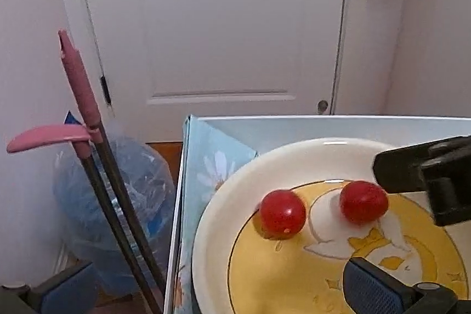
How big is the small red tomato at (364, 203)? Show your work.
True size ≈ 3.0 cm
Opposite edges: (364, 180), (364, 224)
Size in pixels = 224 − 180 = 44 px
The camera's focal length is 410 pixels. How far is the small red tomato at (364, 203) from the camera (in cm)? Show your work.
Depth = focal length × true size / size in pixels = 410 × 3.0 / 44 = 28.0 cm
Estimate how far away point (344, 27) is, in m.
1.150
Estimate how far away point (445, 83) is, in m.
0.893
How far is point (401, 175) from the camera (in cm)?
16.5
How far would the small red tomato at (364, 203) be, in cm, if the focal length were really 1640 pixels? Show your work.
Depth = focal length × true size / size in pixels = 1640 × 3.0 / 44 = 111.8 cm
